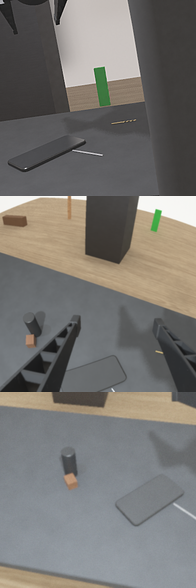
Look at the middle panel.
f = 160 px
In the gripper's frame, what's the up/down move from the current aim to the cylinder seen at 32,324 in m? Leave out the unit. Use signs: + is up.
-0.102
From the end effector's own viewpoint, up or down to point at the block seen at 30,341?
down
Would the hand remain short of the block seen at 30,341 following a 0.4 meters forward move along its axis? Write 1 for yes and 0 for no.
0
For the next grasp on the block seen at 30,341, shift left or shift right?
left
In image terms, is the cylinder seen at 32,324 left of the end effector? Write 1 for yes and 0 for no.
1
